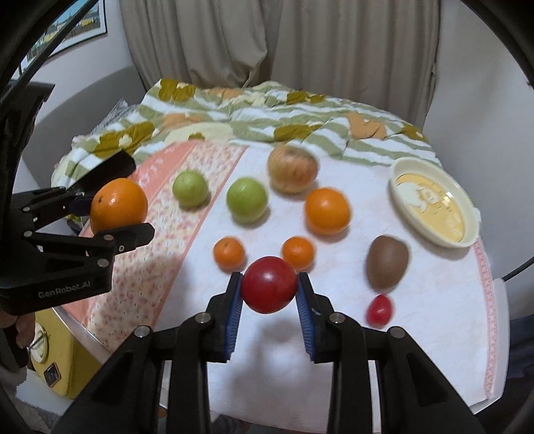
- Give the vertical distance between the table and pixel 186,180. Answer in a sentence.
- Its height is 43 mm.
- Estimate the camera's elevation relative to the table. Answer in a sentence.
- It's 210 mm up.
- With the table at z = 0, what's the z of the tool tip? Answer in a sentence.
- I'd estimate 84 mm.
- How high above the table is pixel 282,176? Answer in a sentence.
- It's 40 mm up.
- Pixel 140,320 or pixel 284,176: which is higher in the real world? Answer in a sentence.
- Pixel 284,176 is higher.
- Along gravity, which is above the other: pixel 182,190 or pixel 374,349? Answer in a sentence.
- It's pixel 374,349.
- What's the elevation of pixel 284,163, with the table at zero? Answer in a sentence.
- Its height is 55 mm.
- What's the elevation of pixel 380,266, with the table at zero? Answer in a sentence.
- It's 30 mm up.
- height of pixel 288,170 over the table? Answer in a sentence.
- It's 49 mm up.
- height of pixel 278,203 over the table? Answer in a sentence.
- It's 0 mm up.
